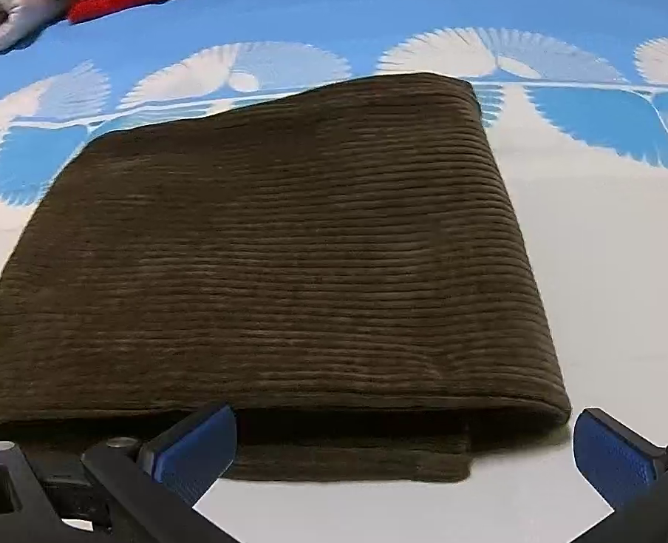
Q1. How much distance separates the camera from the spot at (451, 18)?
A: 67.8 cm B: 102.9 cm
A1. A

Q2. Which has the larger depth value, the spot at (590, 387) or the spot at (147, 83)?
A: the spot at (590, 387) B: the spot at (147, 83)
A2. B

Q3. Kindly provide the distance between the spot at (604, 214) and the spot at (59, 49).
A: 143.6 cm B: 87.7 cm
A3. B

Q4. Who's farther from the camera here, the spot at (500, 113) or the spot at (59, 49)?
A: the spot at (500, 113) B: the spot at (59, 49)
A4. B

Q5. delta depth the spot at (604, 214) vs the spot at (341, 494)?
A: 12.2 cm B: 24.0 cm
A5. A

